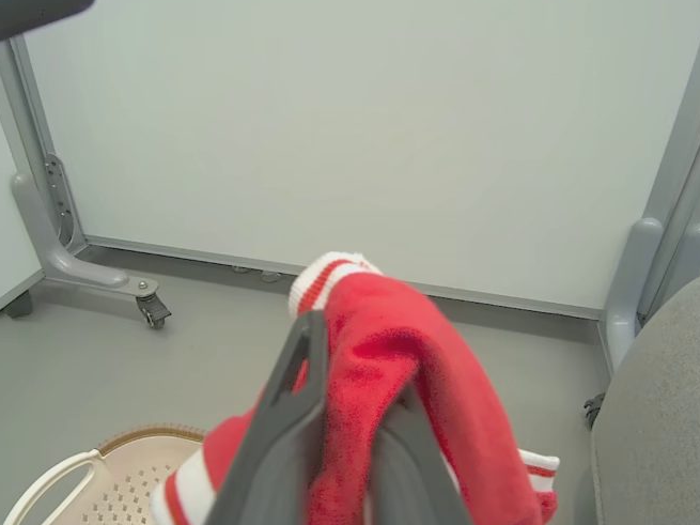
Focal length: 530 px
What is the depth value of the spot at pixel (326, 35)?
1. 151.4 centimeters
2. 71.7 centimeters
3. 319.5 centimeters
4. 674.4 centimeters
2
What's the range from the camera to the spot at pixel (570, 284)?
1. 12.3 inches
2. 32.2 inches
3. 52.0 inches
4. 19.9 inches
2
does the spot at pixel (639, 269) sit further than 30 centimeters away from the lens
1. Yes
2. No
1
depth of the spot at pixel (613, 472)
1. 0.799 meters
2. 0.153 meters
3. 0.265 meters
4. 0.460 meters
4
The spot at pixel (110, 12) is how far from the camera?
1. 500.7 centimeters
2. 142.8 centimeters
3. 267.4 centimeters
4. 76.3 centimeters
4
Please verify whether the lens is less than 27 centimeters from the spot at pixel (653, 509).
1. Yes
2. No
2
